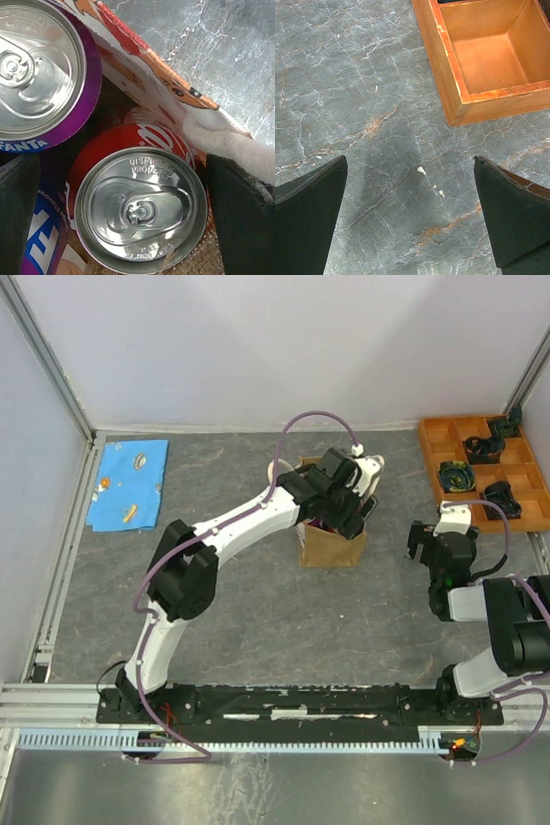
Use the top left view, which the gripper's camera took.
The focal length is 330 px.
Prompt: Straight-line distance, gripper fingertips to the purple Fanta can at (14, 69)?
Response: Roughly 0.060 m.

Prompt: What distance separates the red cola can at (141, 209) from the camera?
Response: Roughly 0.133 m.

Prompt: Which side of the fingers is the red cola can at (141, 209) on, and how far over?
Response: 0.008 m to the right.

